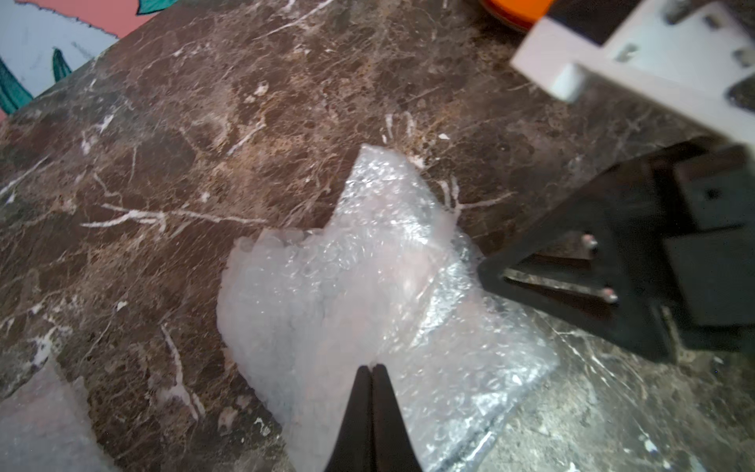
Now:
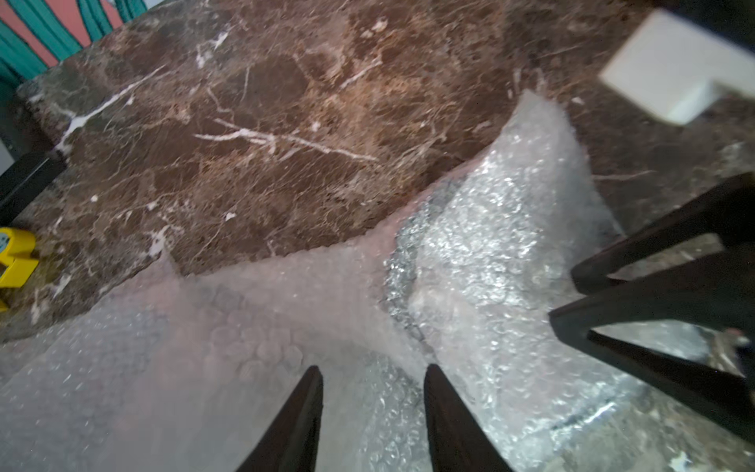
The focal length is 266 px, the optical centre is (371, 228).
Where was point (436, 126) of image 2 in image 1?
[320, 179]
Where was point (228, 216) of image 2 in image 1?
[119, 306]
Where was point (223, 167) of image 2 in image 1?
[113, 254]
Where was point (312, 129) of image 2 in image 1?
[201, 200]
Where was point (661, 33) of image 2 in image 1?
moved
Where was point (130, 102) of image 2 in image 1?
[11, 199]
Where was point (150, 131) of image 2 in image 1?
[34, 228]
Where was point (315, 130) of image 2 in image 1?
[204, 201]
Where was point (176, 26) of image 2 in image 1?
[60, 114]
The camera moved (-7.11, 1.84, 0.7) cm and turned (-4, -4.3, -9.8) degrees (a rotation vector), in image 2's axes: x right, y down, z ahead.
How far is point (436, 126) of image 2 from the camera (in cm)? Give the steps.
In image 1: (320, 179)
Lens distortion: small
Without the rotation = (320, 179) rotated by (4, 4.3, 9.8) degrees = (350, 154)
Parallax in x = 350 - 436 = -86 px
Pixels from centre = 350 - 371 = -21 px
Depth = (focal length * move right - pixels from centre * move ahead) / parallax = (266 * (-7.11) - (-21) * 0.7) / (-86) = (-1891.26 - (-14.7)) / (-86) = -1876.56 / (-86) = 21.8 cm
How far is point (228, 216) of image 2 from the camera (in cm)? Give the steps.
In image 1: (119, 306)
Lens distortion: small
Without the rotation = (119, 306) rotated by (4, 4.3, 9.8) degrees = (150, 243)
Parallax in x = 150 - 228 = -78 px
Pixels from centre = 150 - 371 = -221 px
Depth = (focal length * move right - pixels from centre * move ahead) / parallax = (266 * (-7.11) - (-221) * 0.7) / (-78) = (-1891.26 - (-154.7)) / (-78) = -1736.56 / (-78) = 22.3 cm
